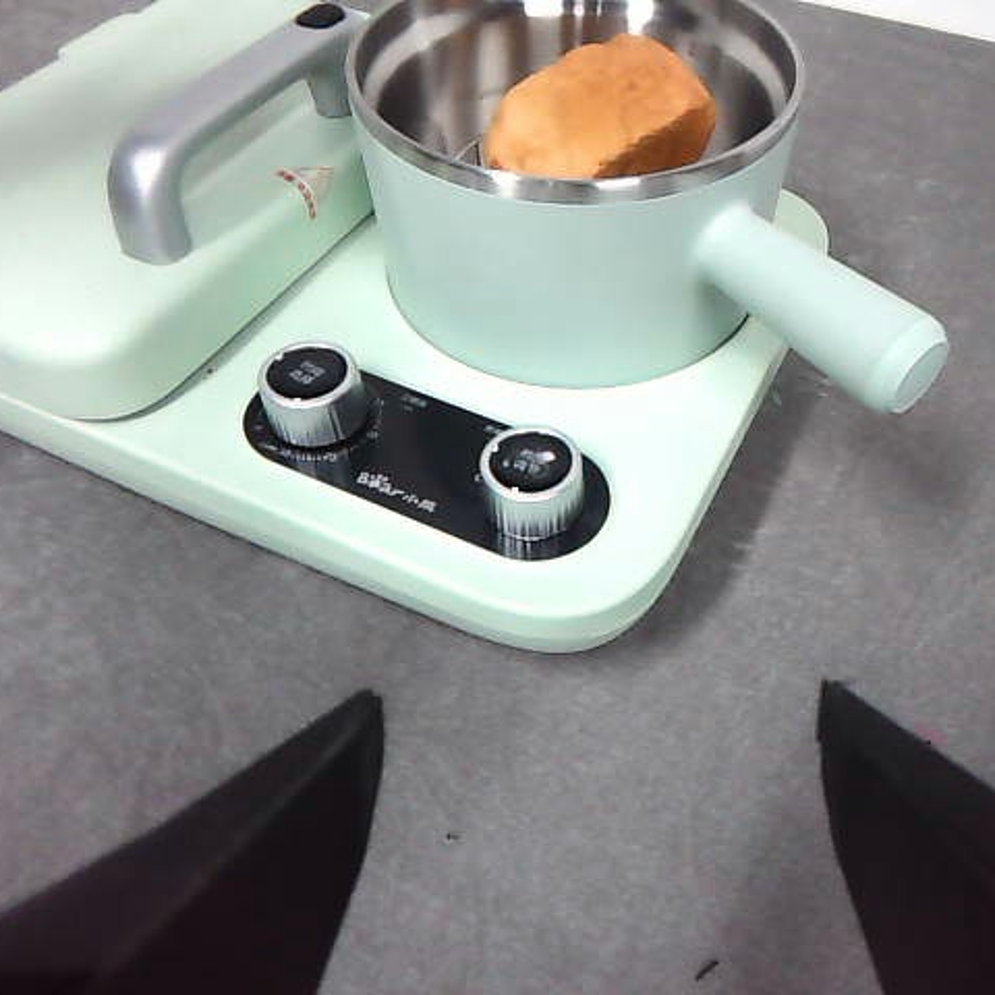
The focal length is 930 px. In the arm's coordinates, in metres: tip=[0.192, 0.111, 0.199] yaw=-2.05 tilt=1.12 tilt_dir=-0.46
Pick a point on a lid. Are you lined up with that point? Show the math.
Lid: at (81, 330)
Going straight down, the gripper lands: below the picture
Gap right in the picture ≈ -0.174 m
Gap up in the picture ≈ 0.189 m
Picture right, in the arm's axes = (cos(yaw), sin(yaw)) = (cos(-2.05), sin(-2.05)) = (-0.461, -0.887)
Picture up, in the arm's axes = (-sin(yaw), cos(yaw)) = (0.887, -0.461)
Move = gap right * picture right + gap up * picture up = -0.174 * (-0.461, -0.887) + 0.189 * (0.887, -0.461) = (0.248, 0.067) m
New position = tip + move = (0.192, 0.111) + (0.248, 0.067) = (0.440, 0.178) m
Distance to move = sqrt(0.248^2 + 0.067^2) = 0.257 m
Lined up (within 0.02 m)? 0.257 >= 0.02, so no
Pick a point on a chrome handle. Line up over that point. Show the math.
Chrome handle: at (303, 50)
Going straight down, the gripper lands: below the picture
Gap right in the picture ≈ -0.113 m
Gap up in the picture ≈ 0.302 m
Picture right, in the arm's axes = (cos(yaw), sin(yaw)) = (cos(-2.05), sin(-2.05)) = (-0.461, -0.887)
Picture up, in the arm's axes = (-sin(yaw), cos(yaw)) = (0.887, -0.461)
Move = gap right * picture right + gap up * picture up = -0.113 * (-0.461, -0.887) + 0.302 * (0.887, -0.461) = (0.320, -0.039) m
New position = tip + move = (0.192, 0.111) + (0.320, -0.039) = (0.512, 0.072) m
Distance to move = sqrt(0.320^2 + (-0.039)^2) = 0.322 m
Lined up to begin with (within 0.02 m)? 0.322 >= 0.02, so no
